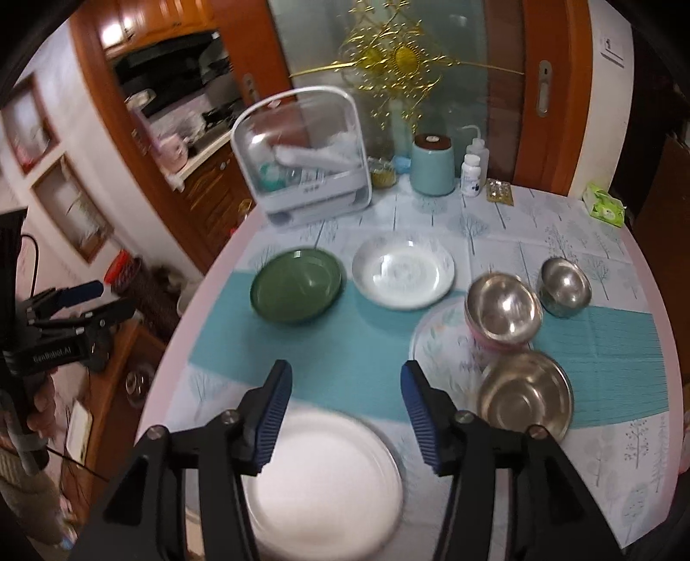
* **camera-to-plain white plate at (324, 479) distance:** 28.5 centimetres
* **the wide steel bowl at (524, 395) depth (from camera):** 29.1 centimetres
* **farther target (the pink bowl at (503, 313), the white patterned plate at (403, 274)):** the white patterned plate
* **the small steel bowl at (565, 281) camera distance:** 33.9 centimetres
